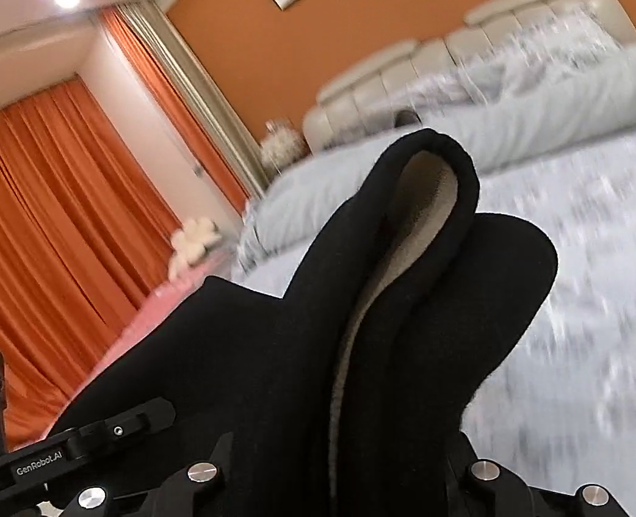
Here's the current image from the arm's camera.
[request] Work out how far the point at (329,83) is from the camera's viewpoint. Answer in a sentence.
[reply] The distance between the lens and the point at (329,83) is 200.1 cm.
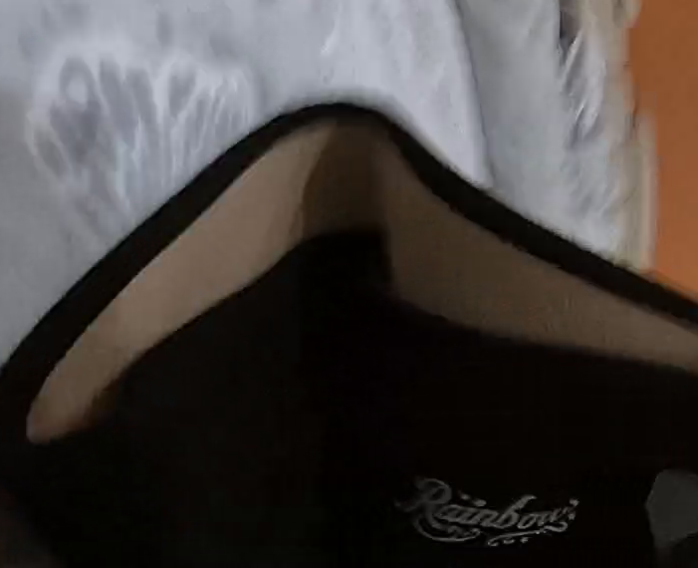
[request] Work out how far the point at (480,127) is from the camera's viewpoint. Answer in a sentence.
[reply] The distance between the lens and the point at (480,127) is 88.2 cm.
